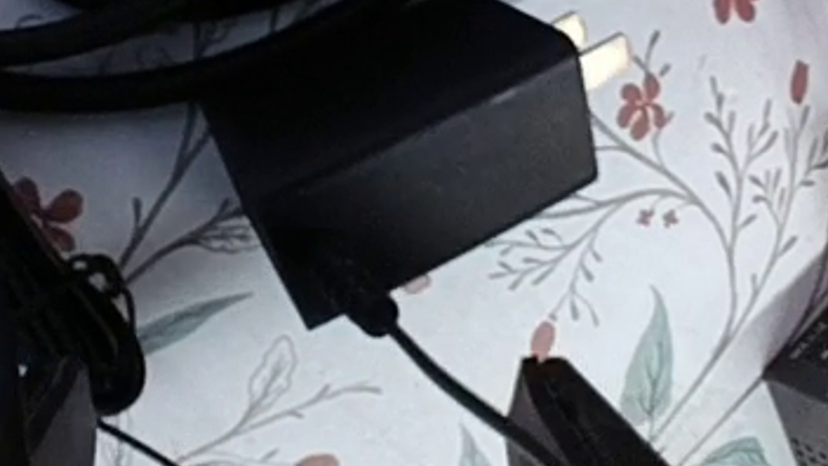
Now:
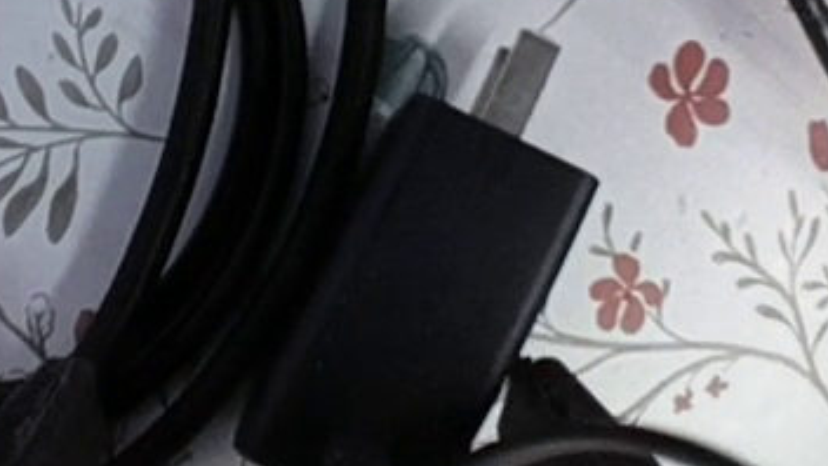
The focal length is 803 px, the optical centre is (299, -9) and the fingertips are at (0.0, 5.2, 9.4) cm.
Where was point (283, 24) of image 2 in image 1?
out of view
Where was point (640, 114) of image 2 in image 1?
out of view
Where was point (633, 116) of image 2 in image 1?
out of view
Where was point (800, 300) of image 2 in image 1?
[744, 186]
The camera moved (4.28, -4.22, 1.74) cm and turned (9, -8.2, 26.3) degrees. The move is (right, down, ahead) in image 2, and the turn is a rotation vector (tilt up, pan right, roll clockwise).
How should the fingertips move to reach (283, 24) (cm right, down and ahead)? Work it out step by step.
Match in image 1: out of view, so can't triangulate
Depth ≈ 12.5 cm
Right of the camera = (x - centre x) × depth / focal length = (283 - 299) × 12.5 / 803 = -0.2 cm
Down from the camera = (y - centre y) × depth / focal length = (24 - (-9)) × 12.5 / 803 = 0.5 cm
Offset = (right, down, depth) - fingertips = (-0.2, 0.5, 12.5) - (0.0, 5.2, 9.4) = (-0.2, -4.7, 3.1) cm
Would closing now pinch that exact spot? no
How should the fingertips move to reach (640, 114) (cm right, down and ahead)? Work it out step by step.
Match in image 1: out of view, so can't triangulate
Depth ≈ 12.4 cm
Right of the camera ≈ 5.7 cm
Down from the camera ≈ 2.0 cm
Offset = (right, down, depth) - fingertips = (5.7, 2.0, 12.4) - (0.0, 5.2, 9.4) = (5.7, -3.2, 3.0) cm
Would closing now pinch that exact spot? no
